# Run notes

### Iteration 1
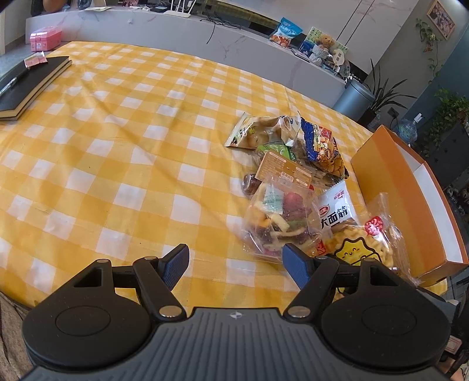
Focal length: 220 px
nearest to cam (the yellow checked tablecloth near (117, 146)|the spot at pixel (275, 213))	The spot at pixel (275, 213)
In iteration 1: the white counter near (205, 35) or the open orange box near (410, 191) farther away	The white counter

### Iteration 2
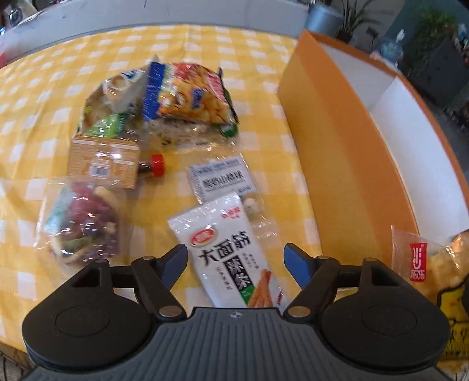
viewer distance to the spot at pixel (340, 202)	19 cm
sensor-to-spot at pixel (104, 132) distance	17 cm
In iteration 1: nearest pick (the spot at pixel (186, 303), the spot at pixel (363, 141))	The spot at pixel (186, 303)

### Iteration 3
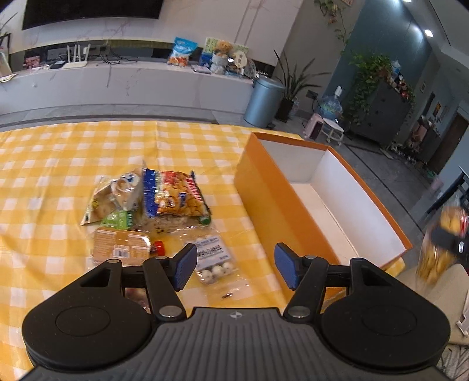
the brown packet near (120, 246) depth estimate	23 cm
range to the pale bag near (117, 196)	26 cm
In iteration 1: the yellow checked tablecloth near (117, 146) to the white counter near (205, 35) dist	153 cm
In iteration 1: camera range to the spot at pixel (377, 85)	164 cm
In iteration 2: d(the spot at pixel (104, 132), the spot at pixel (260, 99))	22 cm
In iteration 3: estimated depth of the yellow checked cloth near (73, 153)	36 cm
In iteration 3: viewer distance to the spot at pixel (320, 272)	8 cm
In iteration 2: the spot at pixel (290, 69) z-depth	26 cm
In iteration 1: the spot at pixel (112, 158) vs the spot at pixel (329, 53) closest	The spot at pixel (112, 158)
